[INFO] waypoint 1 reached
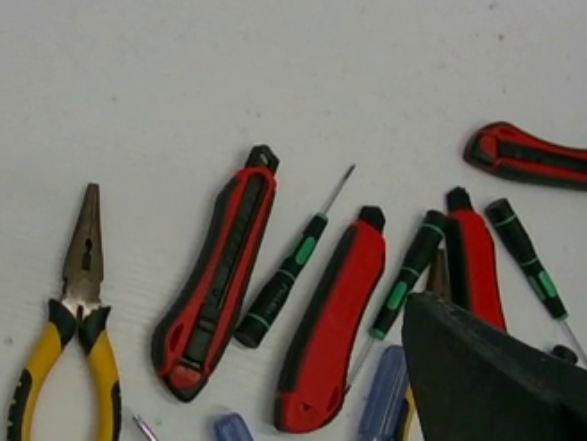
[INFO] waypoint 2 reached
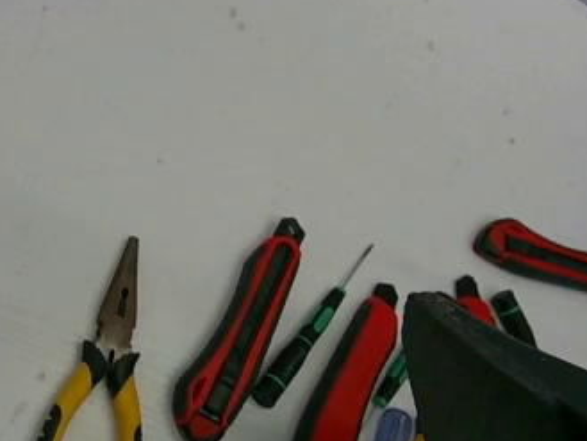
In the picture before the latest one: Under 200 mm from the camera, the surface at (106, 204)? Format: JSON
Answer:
{"value": false}
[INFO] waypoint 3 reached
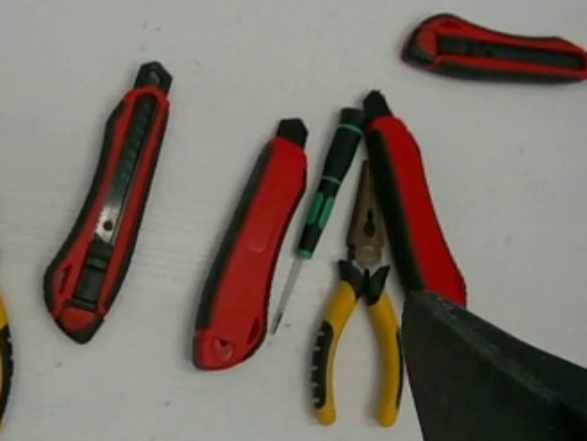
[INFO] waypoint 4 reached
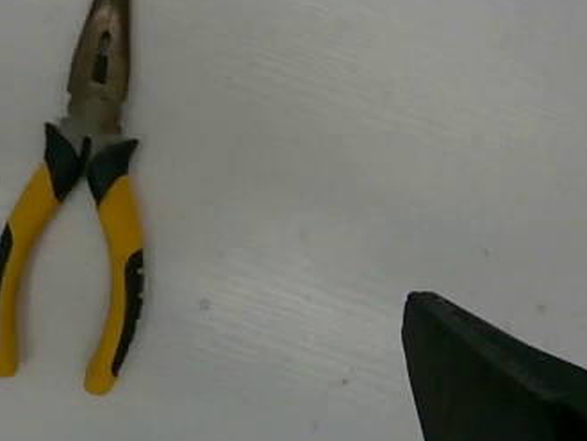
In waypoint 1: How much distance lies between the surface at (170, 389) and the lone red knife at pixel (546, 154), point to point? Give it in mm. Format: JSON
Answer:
{"value_mm": 332}
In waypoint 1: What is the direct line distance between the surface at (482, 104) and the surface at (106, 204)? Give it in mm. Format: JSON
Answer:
{"value_mm": 300}
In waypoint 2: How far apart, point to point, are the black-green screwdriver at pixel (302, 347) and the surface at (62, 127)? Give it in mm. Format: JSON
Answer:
{"value_mm": 200}
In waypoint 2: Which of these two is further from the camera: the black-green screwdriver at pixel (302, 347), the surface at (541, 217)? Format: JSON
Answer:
{"value": "surface at (541, 217)"}
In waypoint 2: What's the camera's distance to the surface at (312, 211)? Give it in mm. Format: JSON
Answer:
{"value_mm": 486}
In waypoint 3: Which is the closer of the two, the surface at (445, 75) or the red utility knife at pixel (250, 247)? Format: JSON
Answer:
{"value": "red utility knife at pixel (250, 247)"}
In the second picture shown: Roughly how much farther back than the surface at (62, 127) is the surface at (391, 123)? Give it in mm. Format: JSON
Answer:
{"value_mm": 135}
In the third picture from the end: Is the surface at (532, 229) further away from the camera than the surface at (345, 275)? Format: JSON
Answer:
{"value": true}
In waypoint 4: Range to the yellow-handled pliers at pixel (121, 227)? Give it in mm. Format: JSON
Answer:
{"value_mm": 245}
